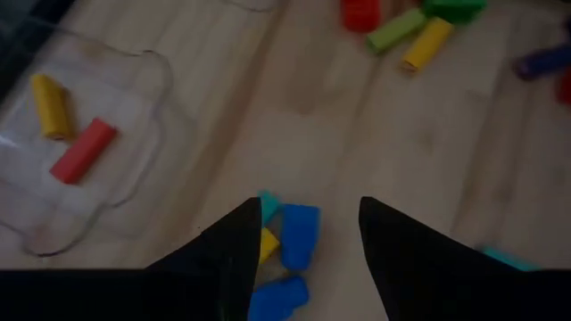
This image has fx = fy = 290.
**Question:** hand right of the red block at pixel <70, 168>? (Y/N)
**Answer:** Y

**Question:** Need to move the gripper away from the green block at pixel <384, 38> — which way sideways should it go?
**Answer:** left

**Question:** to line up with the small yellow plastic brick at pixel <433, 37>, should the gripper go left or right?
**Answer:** right

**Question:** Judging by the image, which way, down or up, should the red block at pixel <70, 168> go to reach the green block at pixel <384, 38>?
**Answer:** up

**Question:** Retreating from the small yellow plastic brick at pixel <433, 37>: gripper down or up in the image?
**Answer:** down

